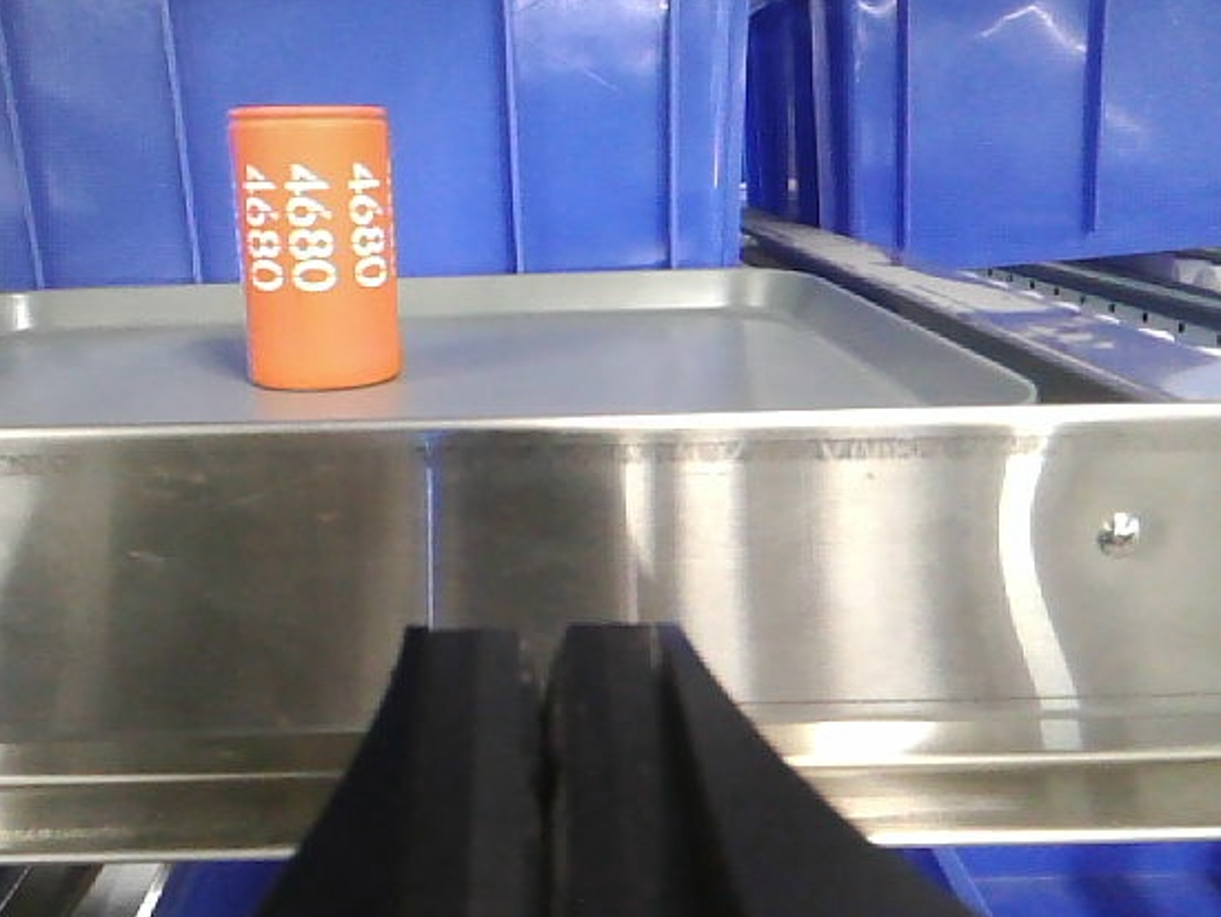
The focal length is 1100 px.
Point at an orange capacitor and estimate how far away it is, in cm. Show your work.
Location: (311, 165)
Opposite edges: (308, 108), (323, 387)
Apparent size = sqrt((323 - 308)^2 + (387 - 108)^2) = 279 px
Actual size ≈ 8.0 cm
Depth = focal length * actual size / apparent size = 1100 * 8.0 / 279 = 31.5 cm
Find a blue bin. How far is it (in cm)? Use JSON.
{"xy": [547, 49], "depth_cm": 45.8}
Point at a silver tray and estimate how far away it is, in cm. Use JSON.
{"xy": [14, 347], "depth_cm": 42.1}
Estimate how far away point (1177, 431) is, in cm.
20.9
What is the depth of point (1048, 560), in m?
0.213
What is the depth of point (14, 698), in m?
0.218
